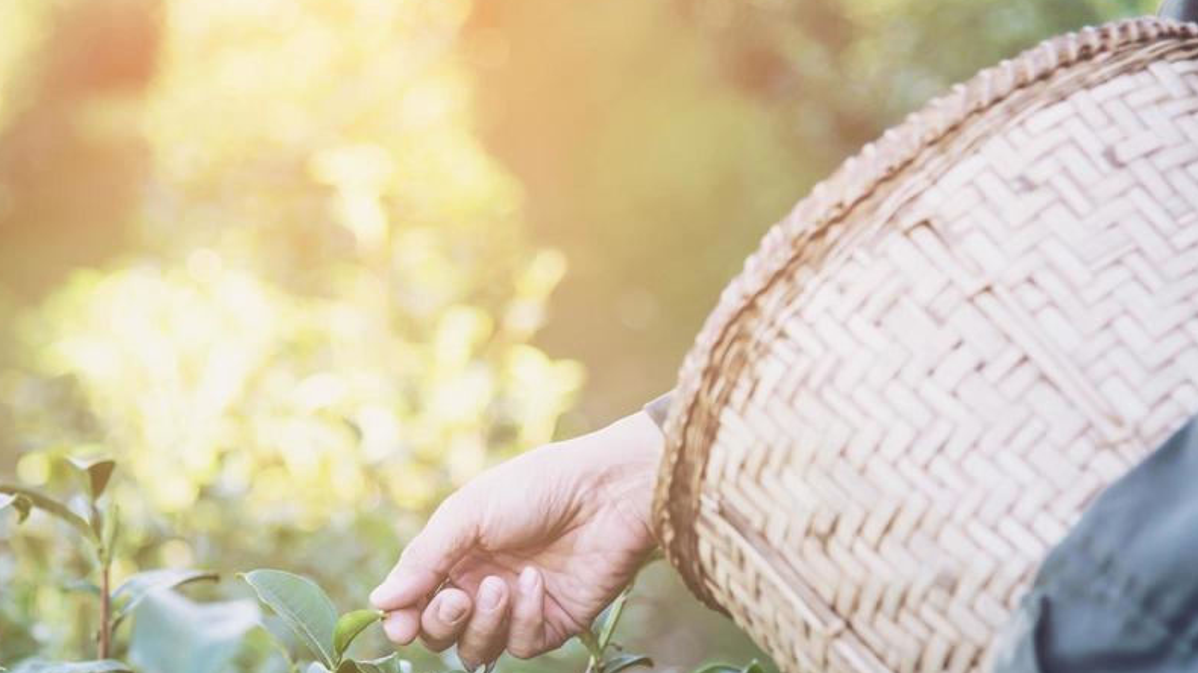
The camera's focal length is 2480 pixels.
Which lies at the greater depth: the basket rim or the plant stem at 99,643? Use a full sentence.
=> Ranking the basket rim and the plant stem at 99,643 by depth, the farther comes out as the plant stem.
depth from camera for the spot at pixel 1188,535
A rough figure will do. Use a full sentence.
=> Looking through the camera, the spot at pixel 1188,535 is about 42in away.
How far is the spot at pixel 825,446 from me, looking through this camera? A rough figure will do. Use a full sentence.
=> The z-distance from the camera to the spot at pixel 825,446 is 46in.
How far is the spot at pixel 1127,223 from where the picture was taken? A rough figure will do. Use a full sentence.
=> The z-distance from the camera to the spot at pixel 1127,223 is 46in.
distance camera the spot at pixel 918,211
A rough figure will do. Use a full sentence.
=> The camera sees the spot at pixel 918,211 at a depth of 47in.
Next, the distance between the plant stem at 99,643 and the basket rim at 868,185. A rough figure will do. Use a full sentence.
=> The basket rim at 868,185 lies at a distance from the plant stem at 99,643 of about 21in.
